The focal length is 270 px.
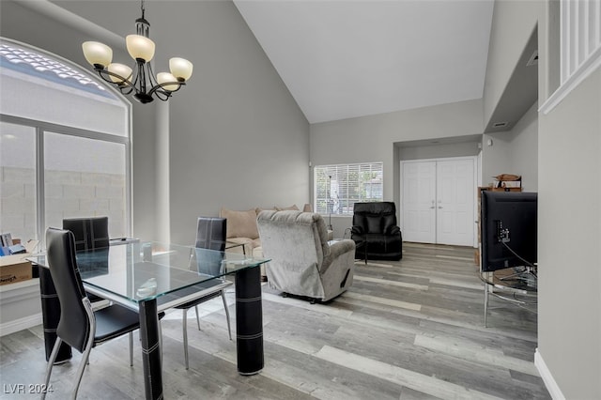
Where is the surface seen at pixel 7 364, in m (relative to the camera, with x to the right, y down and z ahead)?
(-2.11, 1.19, 1.95)

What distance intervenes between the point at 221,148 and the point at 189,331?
308cm

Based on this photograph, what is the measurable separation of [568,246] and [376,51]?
475cm

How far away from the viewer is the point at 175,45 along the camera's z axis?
3.94m

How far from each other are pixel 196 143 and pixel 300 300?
2.85 meters

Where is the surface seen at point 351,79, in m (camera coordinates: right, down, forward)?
(1.09, -2.58, 5.79)

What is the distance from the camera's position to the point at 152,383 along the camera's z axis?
53.7 inches

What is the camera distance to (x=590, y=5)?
1181 millimetres

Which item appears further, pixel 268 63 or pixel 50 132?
pixel 268 63

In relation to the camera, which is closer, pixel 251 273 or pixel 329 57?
pixel 251 273

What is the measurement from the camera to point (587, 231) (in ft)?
4.10

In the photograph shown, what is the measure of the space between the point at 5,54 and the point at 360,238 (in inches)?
205

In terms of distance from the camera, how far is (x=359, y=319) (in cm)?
262

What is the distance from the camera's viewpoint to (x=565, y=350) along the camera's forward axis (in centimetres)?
145

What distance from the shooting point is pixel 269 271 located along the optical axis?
3246mm

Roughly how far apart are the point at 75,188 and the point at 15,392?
89.3 inches

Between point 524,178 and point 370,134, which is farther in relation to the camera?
point 370,134

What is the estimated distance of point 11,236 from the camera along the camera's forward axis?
2709 millimetres

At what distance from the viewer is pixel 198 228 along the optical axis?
2785 millimetres

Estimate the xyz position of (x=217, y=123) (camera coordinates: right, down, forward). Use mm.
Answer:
(-1414, -1302, 4609)

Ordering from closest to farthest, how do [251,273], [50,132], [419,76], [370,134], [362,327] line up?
1. [251,273]
2. [362,327]
3. [50,132]
4. [419,76]
5. [370,134]

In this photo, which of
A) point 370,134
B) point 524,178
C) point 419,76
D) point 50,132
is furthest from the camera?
point 370,134

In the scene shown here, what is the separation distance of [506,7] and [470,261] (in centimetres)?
380
